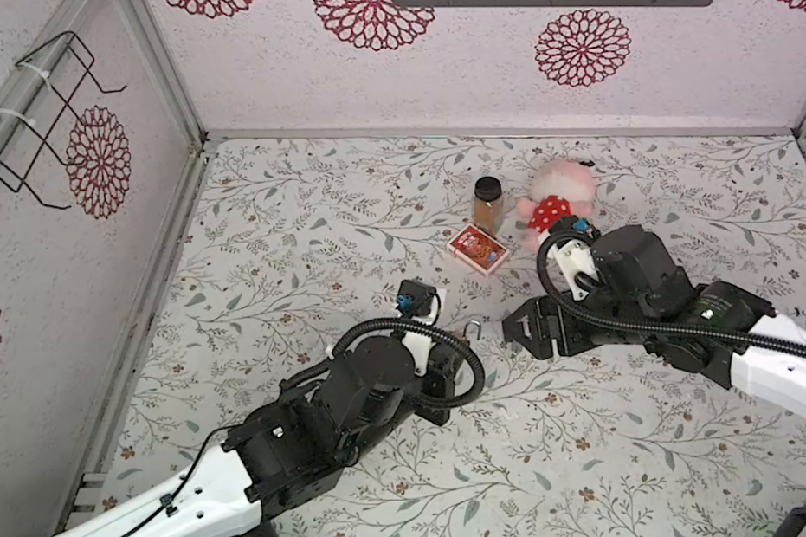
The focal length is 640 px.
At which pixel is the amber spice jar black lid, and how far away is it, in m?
(487, 199), 1.023 m
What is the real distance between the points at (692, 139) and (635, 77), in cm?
16.6
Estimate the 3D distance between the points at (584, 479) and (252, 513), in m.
0.473
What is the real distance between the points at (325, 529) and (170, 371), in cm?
32.9
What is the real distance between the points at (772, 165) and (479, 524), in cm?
81.2
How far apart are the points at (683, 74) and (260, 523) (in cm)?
99.0
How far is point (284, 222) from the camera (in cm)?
110.9
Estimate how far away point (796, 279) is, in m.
1.033
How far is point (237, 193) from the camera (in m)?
1.147
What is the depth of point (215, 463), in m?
0.520
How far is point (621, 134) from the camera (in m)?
1.255
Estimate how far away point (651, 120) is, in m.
1.279
